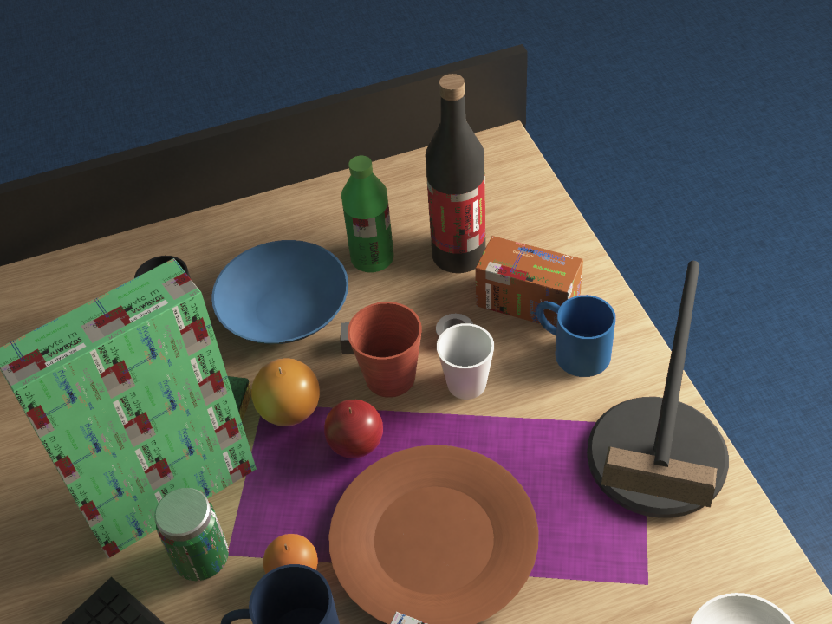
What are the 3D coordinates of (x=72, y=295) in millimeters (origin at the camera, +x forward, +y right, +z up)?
(1548, -482, 22)

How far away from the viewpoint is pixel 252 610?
1121 millimetres

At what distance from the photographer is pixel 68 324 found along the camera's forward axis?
1.08m

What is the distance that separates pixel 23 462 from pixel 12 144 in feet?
6.73

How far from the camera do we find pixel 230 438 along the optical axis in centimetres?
127.2

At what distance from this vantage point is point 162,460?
1223mm

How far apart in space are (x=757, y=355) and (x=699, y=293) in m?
0.22

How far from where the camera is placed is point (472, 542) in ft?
4.13

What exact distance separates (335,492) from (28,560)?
14.32 inches

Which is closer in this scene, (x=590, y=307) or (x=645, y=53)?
(x=590, y=307)

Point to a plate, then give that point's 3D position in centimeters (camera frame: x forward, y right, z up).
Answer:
[433, 536], at (126.6, 2.0, -25.8)

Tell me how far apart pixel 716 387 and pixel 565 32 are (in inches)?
54.13

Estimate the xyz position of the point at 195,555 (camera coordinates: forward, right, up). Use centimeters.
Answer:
(120.4, -24.0, -26.6)

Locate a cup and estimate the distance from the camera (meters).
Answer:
(386,340), 1.418 meters

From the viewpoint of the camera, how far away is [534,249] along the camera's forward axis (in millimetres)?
1449

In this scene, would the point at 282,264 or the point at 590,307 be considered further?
the point at 282,264

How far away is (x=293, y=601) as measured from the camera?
120.3 centimetres

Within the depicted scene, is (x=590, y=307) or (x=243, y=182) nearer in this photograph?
(x=590, y=307)

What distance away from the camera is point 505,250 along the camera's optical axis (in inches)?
57.14
